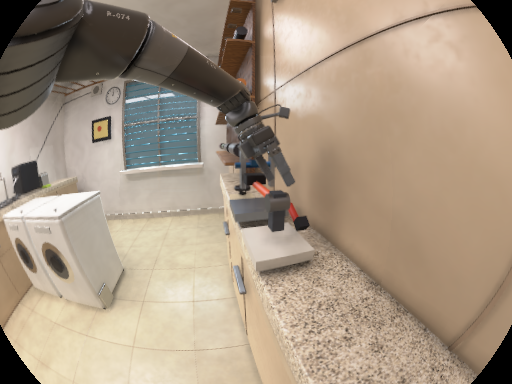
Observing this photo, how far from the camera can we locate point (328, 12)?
263 millimetres

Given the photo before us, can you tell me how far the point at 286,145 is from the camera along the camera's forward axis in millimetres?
660

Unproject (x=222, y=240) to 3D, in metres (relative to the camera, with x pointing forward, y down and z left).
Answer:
(2.096, 0.608, 0.420)

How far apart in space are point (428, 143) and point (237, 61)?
1.37 m

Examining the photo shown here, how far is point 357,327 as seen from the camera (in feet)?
0.59

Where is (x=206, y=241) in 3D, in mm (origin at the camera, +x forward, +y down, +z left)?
(2056, 619, 619)

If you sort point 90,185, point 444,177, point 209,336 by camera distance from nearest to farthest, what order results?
point 444,177, point 209,336, point 90,185

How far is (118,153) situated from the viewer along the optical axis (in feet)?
7.22

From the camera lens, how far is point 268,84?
0.77 meters

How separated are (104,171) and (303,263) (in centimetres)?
332.3

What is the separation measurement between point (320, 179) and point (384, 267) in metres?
0.29

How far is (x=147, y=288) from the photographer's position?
1188mm

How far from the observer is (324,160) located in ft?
1.44

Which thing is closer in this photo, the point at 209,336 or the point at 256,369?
the point at 256,369

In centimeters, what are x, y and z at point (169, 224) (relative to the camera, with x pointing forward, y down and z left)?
(244.1, 50.5, 134.3)

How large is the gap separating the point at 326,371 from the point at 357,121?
437mm

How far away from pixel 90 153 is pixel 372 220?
11.992 ft

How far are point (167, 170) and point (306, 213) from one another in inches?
100.97

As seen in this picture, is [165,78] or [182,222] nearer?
[165,78]

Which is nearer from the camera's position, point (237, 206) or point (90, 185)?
point (237, 206)

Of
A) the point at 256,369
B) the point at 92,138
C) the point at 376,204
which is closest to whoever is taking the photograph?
the point at 376,204

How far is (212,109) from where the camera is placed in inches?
96.64

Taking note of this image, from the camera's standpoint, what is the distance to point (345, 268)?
32.5cm
